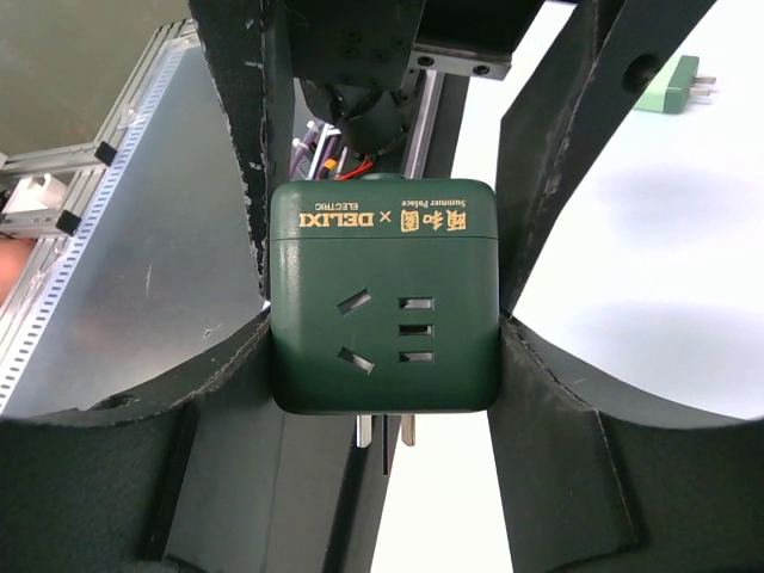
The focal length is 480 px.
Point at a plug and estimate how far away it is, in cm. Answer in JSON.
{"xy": [386, 267], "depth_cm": 12.5}
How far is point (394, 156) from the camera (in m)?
0.506
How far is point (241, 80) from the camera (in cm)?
12.6
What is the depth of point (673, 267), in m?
0.369
